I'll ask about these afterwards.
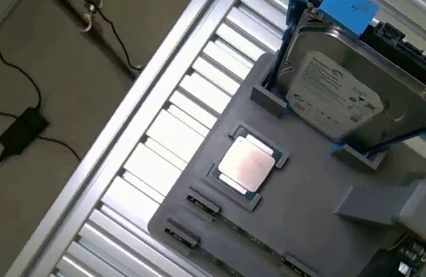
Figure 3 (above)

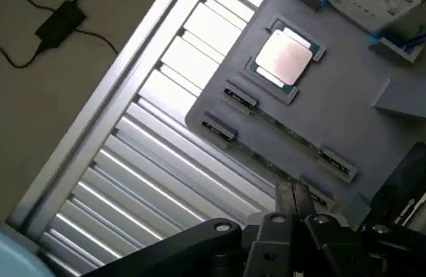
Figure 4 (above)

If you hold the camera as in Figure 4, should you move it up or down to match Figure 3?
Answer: up
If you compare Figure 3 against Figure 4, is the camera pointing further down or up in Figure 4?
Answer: down
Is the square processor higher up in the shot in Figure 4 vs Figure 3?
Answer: yes
